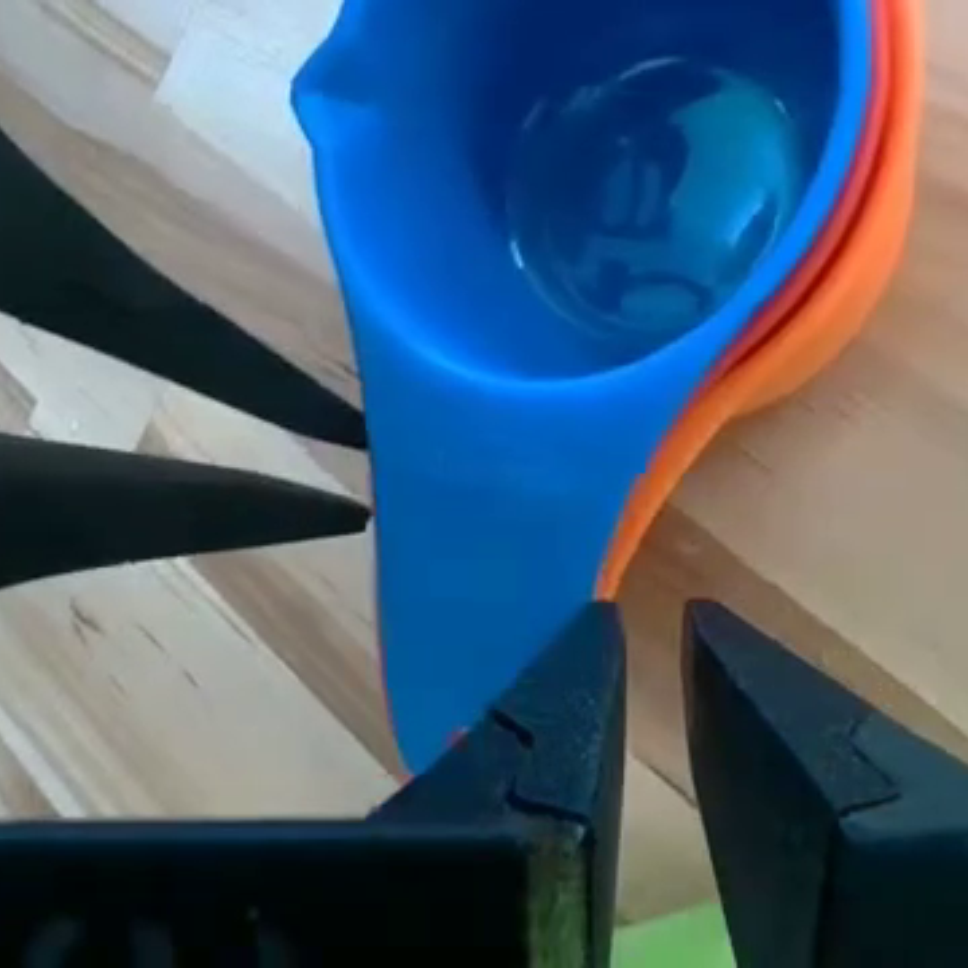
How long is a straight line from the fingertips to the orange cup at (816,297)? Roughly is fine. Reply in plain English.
Distance from the fingertips to the orange cup at (816,297): 45 mm.
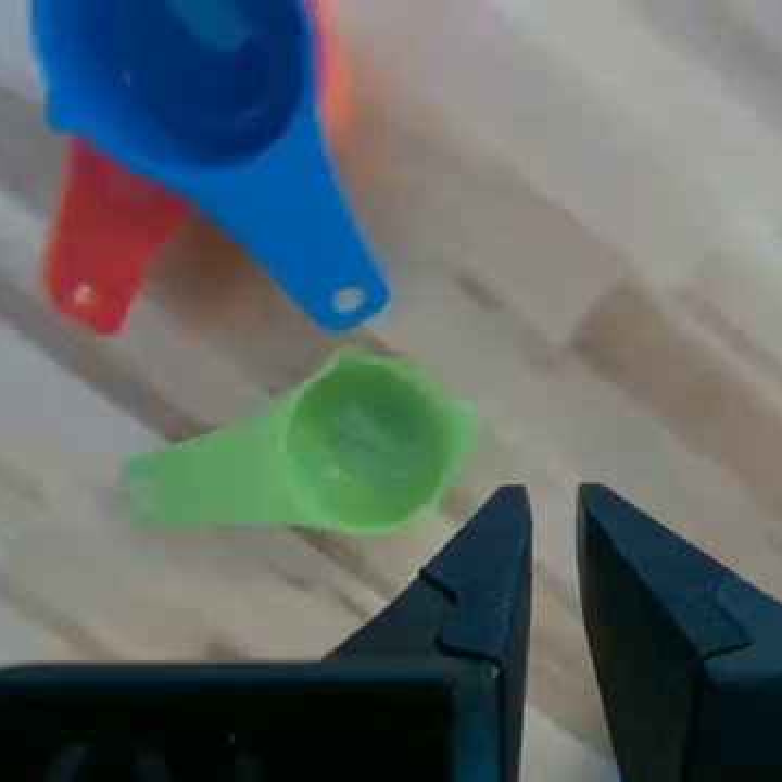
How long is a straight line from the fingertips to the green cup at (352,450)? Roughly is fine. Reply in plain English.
Distance from the fingertips to the green cup at (352,450): 189 mm.
